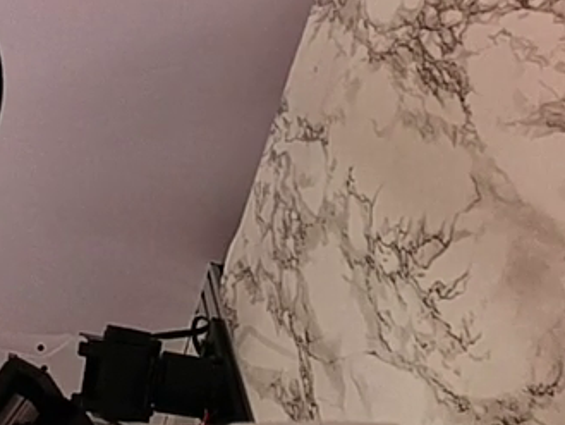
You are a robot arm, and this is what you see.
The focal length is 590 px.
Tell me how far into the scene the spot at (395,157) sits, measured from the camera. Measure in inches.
14.0
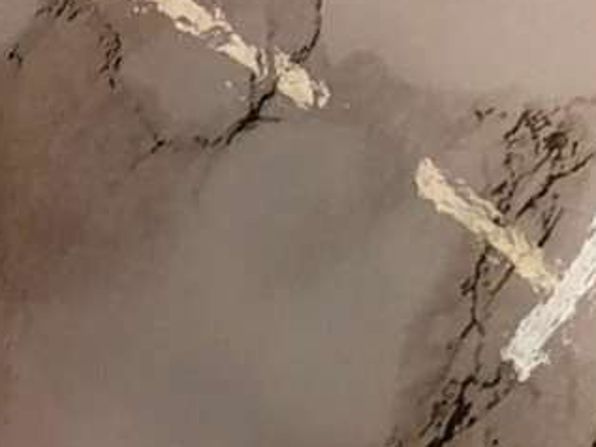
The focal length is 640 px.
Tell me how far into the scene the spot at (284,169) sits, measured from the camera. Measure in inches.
3.3
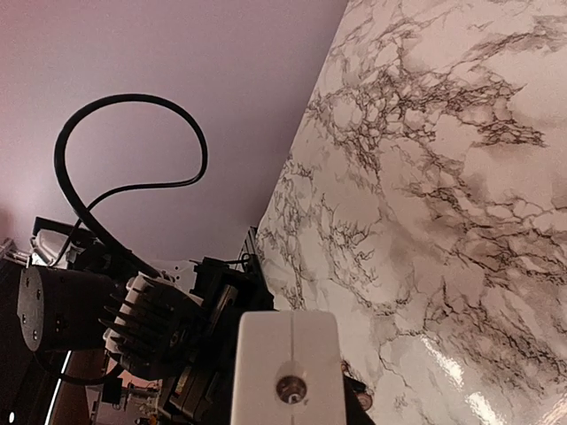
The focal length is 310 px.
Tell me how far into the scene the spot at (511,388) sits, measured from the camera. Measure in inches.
5.2
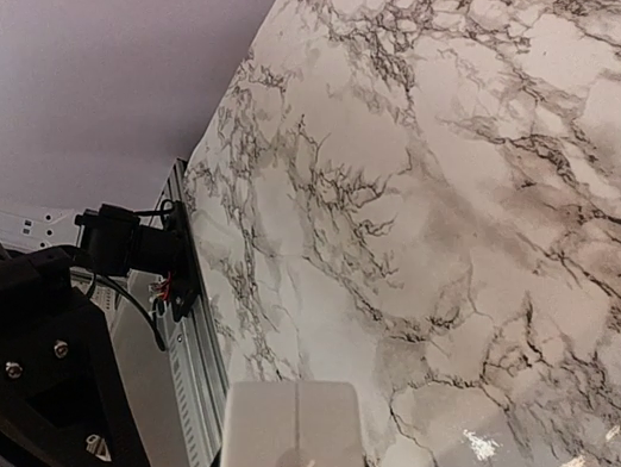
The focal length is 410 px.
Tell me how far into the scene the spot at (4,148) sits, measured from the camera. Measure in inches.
21.9
